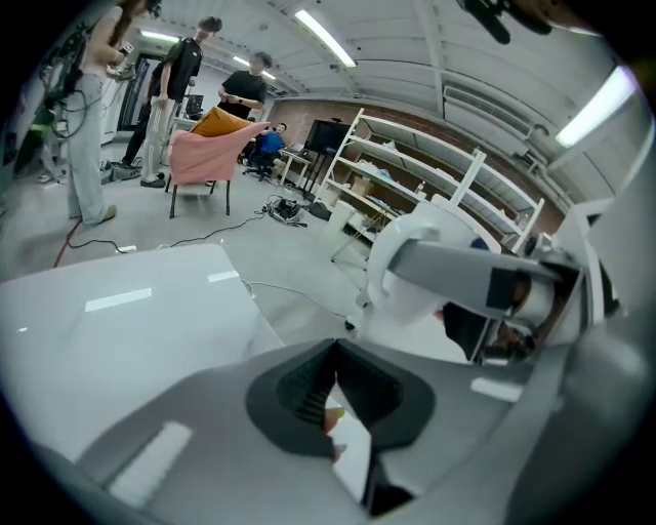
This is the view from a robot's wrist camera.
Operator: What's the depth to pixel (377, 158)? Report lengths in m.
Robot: 2.50 m
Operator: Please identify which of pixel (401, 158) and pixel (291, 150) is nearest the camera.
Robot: Pixel (401, 158)
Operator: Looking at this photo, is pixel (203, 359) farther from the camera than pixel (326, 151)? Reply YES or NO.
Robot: NO
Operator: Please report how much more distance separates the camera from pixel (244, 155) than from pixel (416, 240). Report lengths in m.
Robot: 3.42 m
